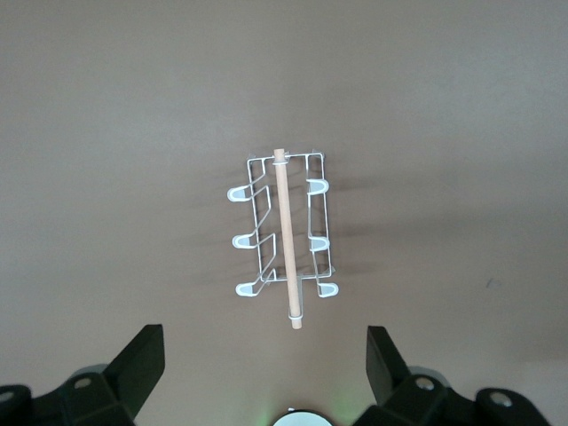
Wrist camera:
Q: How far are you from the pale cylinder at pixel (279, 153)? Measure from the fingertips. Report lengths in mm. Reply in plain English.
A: About 309 millimeters straight-line.
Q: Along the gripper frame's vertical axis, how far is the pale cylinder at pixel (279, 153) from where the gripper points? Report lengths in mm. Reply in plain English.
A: Shift 119 millimeters up.
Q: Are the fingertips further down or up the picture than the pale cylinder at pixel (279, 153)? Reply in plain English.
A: The fingertips are further down in the picture.
